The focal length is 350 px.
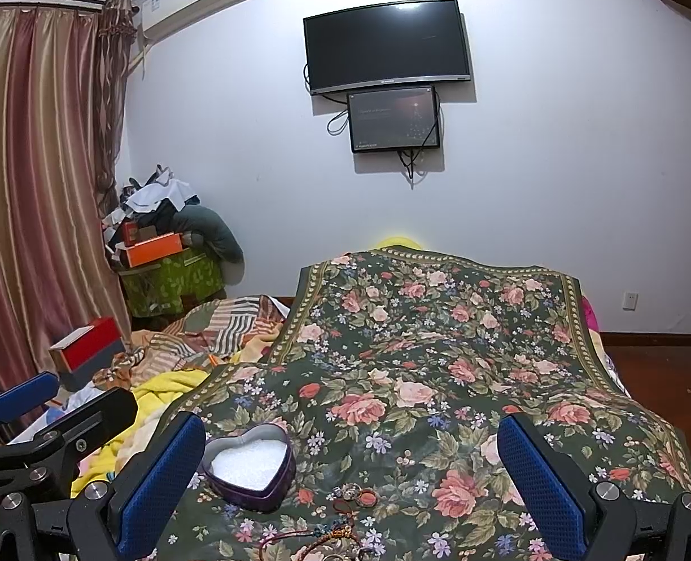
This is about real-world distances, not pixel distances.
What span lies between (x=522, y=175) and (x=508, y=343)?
99.2 cm

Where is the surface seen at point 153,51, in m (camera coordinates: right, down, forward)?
(-1.182, -1.486, 1.594)

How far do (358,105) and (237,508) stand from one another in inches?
58.51

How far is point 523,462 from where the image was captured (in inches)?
3.38

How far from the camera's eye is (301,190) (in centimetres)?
164.4

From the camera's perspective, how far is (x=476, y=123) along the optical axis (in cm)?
132.5

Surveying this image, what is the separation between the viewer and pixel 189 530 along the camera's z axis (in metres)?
0.233

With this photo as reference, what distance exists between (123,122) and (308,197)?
55.88 inches

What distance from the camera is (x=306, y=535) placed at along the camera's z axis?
0.243 m

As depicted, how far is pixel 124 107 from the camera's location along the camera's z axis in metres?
1.750

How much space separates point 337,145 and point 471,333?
1156 millimetres

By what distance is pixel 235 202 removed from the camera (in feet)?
5.759

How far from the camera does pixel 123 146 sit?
1803 millimetres

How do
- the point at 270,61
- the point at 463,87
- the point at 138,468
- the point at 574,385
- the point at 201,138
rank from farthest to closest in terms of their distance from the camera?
1. the point at 201,138
2. the point at 270,61
3. the point at 463,87
4. the point at 574,385
5. the point at 138,468

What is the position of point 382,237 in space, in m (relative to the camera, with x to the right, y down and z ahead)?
(0.171, -0.203, 1.615)

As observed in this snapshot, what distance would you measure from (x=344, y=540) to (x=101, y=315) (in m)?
1.807

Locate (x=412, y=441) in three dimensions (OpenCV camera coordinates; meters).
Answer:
(0.070, 0.165, 0.327)

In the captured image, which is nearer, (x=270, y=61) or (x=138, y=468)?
(x=138, y=468)

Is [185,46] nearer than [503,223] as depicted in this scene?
No

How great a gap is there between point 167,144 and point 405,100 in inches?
53.32

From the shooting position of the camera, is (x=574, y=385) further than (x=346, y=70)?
No

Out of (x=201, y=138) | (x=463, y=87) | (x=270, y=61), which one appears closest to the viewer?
(x=463, y=87)

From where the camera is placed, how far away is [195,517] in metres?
0.248
